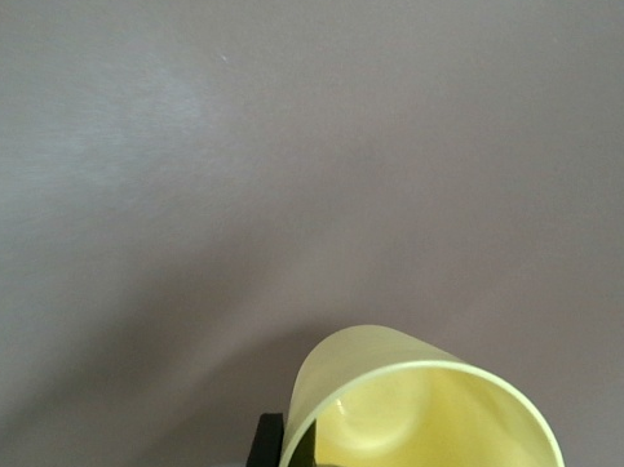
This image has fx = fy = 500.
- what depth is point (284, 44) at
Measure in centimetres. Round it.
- Close to 23 cm.
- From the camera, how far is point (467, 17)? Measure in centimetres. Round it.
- Looks like 26 cm.
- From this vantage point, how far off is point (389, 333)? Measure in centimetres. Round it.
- Roughly 22 cm from the viewpoint.
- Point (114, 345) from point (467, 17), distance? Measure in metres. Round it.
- 0.24 m or so.
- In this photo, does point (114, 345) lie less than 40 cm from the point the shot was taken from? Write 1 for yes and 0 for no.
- 1
